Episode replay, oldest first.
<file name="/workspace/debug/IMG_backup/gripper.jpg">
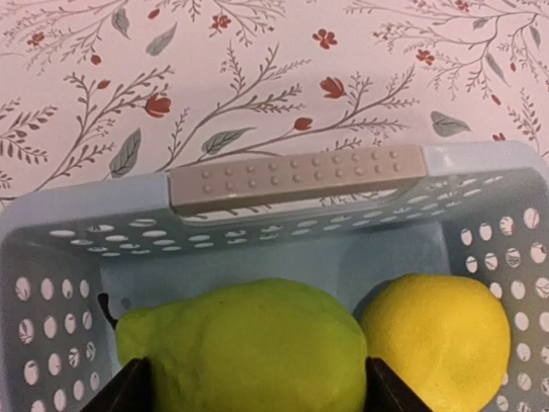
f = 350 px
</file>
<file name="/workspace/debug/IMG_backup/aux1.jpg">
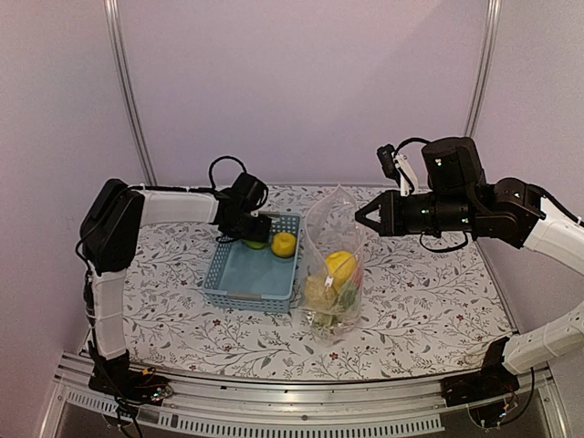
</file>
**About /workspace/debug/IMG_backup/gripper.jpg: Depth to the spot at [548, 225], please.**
108 millimeters

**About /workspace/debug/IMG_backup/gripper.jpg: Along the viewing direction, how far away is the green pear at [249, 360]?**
75 millimeters

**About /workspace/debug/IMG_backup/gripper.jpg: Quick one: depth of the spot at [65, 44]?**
196 millimeters

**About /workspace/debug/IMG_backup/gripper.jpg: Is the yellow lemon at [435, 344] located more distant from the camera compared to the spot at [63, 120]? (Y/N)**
N

